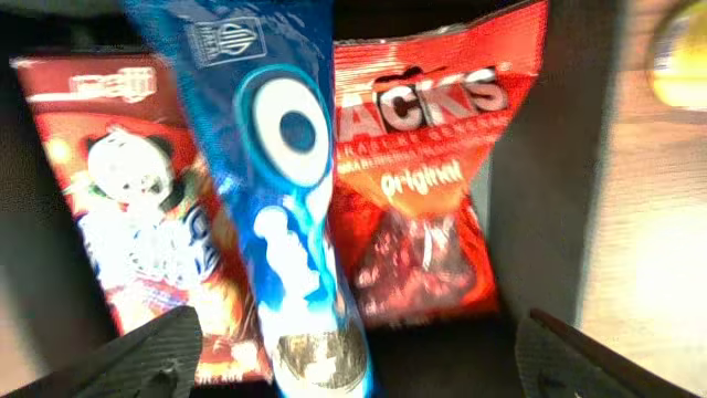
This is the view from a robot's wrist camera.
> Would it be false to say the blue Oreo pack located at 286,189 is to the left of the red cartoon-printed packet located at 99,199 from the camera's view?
yes
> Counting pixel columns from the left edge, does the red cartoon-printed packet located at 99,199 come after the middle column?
no
